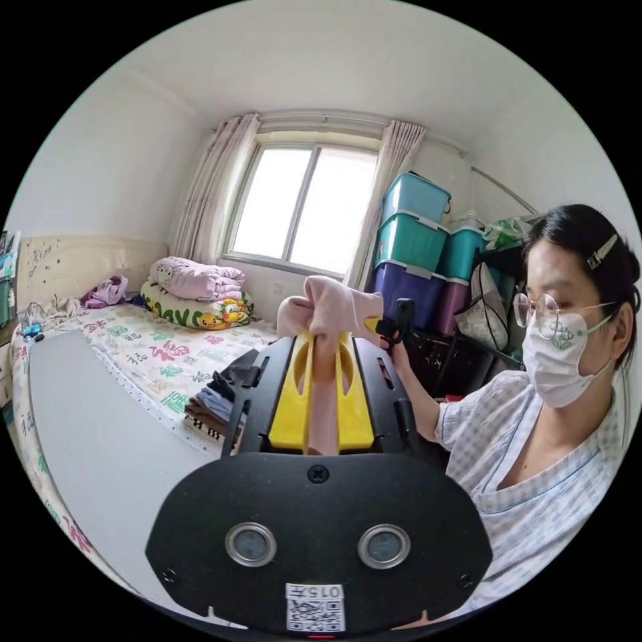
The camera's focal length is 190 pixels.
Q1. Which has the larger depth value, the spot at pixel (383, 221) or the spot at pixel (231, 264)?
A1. The spot at pixel (231, 264) sits farther back.

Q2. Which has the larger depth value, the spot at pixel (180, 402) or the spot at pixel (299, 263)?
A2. The spot at pixel (299, 263) sits farther back.

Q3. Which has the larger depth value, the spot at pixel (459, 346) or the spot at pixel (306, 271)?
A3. The spot at pixel (306, 271) sits farther back.

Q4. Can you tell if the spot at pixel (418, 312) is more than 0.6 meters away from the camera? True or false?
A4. True

